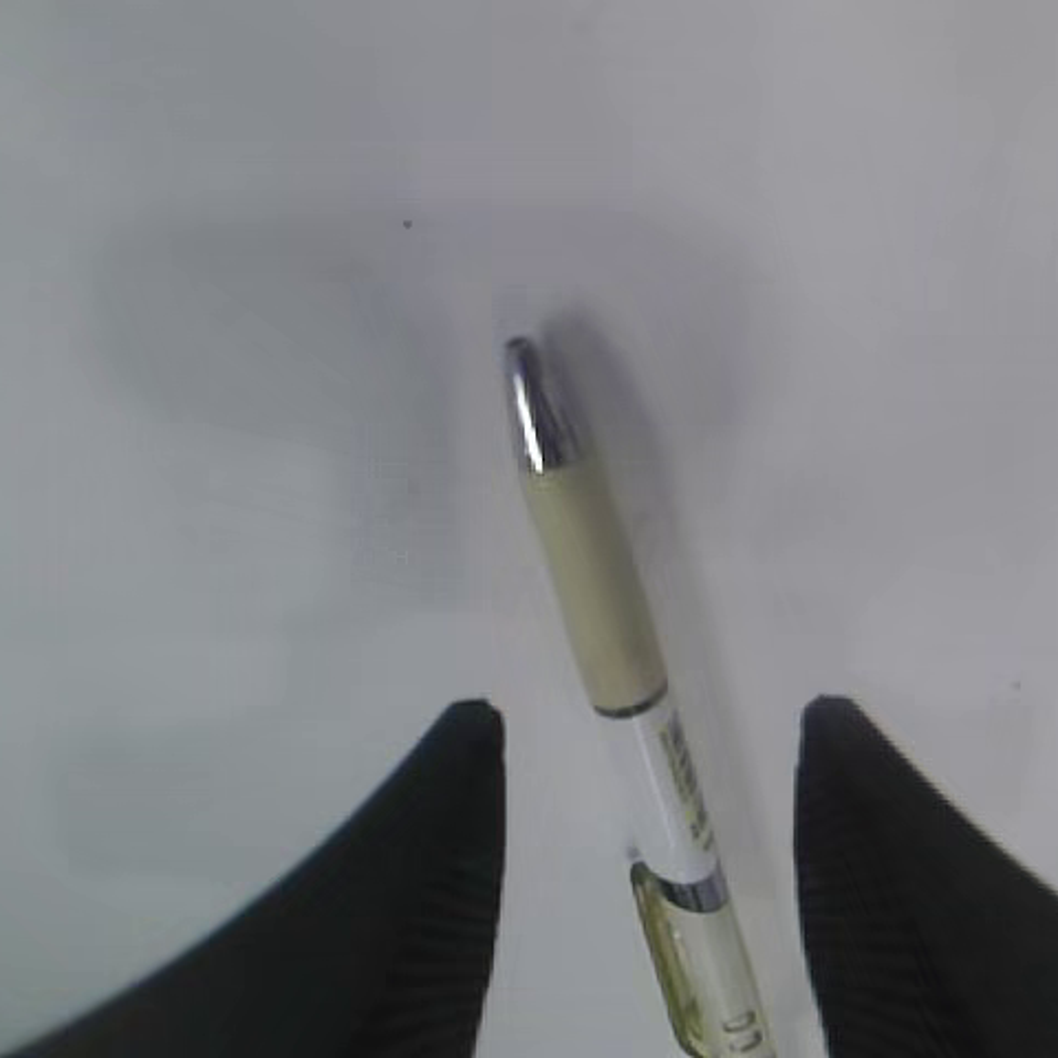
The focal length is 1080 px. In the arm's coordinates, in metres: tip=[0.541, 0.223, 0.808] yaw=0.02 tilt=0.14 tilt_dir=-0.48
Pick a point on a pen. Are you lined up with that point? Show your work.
Pen: at (609, 660)
Where the gripper would land: (622, 626)
Offset right in the image ≈ -0.002 m
Offset up in the image ≈ -0.006 m
Image right, in the arm's axes = (cos(yaw), sin(yaw)) = (cos(0.02), sin(0.02)) = (1.000, 0.020)
Image up, in the arm's axes = (-sin(yaw), cos(yaw)) = (-0.020, 1.000)
Move = offset right × image right + offset up × image up = -0.002 × (1.000, 0.020) + (-0.006) × (-0.020, 1.000) = (-0.002, -0.006) m
New position = tip + move = (0.541, 0.223) + (-0.002, -0.006) = (0.539, 0.217) m
Distance to move = √((-0.002)² + (-0.006)²) = 0.006 m
Lined up (within 0.02 m)? 0.006 < 0.02, so yes
